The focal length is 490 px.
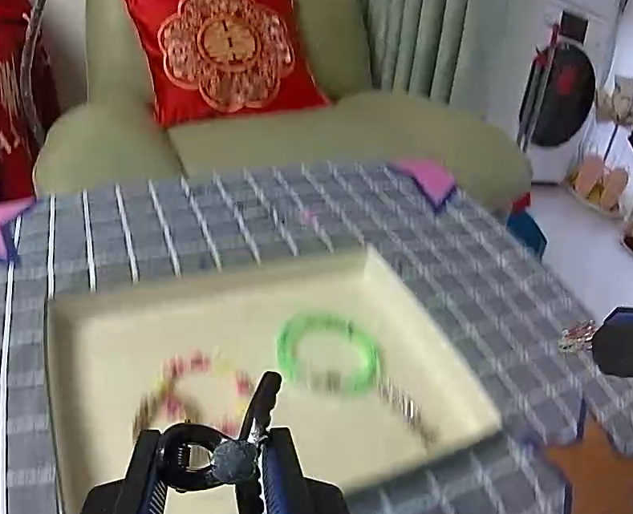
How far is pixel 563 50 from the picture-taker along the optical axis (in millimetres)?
1730

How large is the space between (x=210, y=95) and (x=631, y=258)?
74.92 inches

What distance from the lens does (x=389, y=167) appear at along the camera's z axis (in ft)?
2.259

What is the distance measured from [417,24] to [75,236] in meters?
1.155

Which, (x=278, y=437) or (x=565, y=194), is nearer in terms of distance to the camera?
(x=278, y=437)

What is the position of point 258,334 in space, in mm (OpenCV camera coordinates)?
(-45, 61, 382)

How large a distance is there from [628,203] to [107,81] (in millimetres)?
2272

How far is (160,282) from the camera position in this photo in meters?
0.375

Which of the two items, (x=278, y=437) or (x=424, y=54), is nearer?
(x=278, y=437)

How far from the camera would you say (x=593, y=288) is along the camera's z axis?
1657mm

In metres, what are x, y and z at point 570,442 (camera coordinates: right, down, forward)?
(0.216, 0.140, 0.348)

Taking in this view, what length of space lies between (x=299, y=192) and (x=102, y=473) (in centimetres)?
40.2

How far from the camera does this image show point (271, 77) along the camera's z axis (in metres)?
1.072

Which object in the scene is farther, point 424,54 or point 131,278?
point 424,54

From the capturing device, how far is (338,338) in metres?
0.393

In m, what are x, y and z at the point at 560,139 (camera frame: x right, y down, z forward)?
(1.139, -0.558, 2.047)

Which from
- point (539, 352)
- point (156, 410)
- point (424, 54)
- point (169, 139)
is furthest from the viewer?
point (424, 54)

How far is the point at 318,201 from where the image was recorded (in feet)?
1.880

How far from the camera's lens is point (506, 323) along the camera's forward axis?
0.455m

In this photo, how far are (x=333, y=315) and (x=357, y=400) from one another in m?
0.082

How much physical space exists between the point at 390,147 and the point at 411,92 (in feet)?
1.538

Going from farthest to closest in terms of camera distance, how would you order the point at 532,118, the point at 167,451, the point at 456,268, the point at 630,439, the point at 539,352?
the point at 532,118, the point at 456,268, the point at 539,352, the point at 630,439, the point at 167,451

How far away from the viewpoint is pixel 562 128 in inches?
78.96
